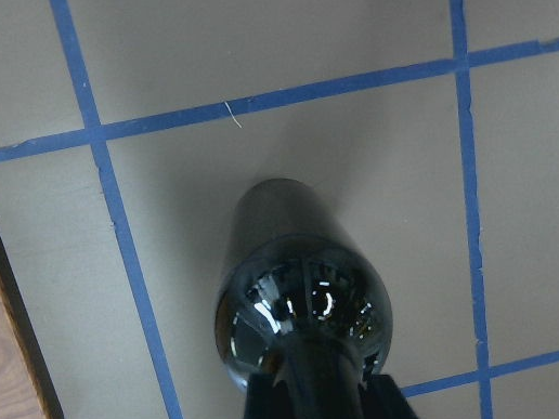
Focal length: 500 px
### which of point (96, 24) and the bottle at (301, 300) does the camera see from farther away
Point (96, 24)

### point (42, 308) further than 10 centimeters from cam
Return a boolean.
True

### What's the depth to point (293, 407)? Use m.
Approximately 0.135 meters

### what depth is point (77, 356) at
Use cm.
Approximately 35.5 centimeters

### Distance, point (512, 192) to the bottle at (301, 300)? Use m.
Approximately 0.244 meters

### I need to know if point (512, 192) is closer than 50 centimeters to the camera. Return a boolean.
True

